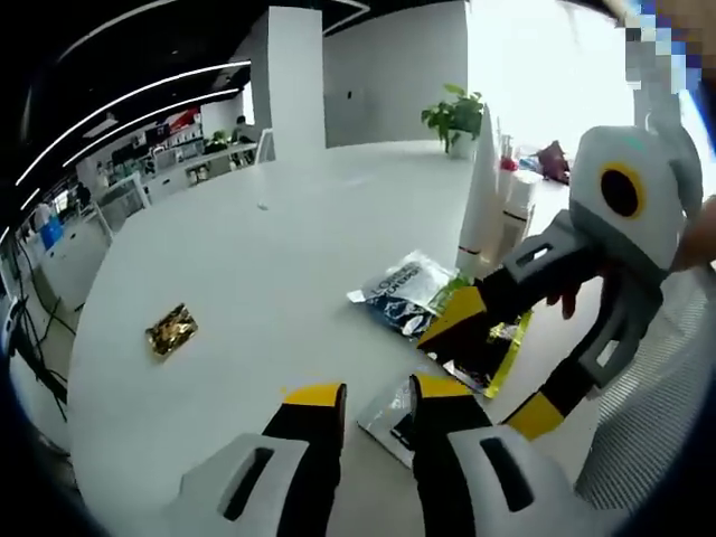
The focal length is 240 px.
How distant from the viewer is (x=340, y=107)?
9.448 ft

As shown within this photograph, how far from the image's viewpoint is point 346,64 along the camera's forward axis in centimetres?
243.5

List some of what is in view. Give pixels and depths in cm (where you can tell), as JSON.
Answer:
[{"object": "clear sachet", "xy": [389, 416]}, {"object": "potted plant", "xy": [453, 118], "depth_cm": 80.0}, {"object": "white round table", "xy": [246, 246], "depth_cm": 31.6}, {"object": "gold packet", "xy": [171, 330], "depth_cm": 18.5}]

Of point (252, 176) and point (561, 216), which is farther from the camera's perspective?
point (252, 176)

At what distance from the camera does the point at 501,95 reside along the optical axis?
5.173ft

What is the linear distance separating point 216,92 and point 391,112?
417.3cm

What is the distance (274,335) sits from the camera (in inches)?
7.63

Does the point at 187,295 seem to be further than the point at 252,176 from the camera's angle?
No

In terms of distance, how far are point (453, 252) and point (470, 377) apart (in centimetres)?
17.9

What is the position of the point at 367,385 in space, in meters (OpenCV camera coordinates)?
(0.003, 0.085, 0.157)

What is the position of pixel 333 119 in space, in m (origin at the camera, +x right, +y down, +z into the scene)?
(-0.445, -2.246, 3.054)

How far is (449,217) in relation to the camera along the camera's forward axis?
38.3cm

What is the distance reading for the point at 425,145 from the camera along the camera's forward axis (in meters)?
1.192

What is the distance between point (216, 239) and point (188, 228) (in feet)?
0.428

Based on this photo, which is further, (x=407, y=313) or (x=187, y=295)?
(x=187, y=295)

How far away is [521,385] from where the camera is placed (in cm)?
14.2

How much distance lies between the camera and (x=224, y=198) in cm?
51.6

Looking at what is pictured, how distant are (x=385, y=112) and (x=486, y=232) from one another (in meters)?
3.007
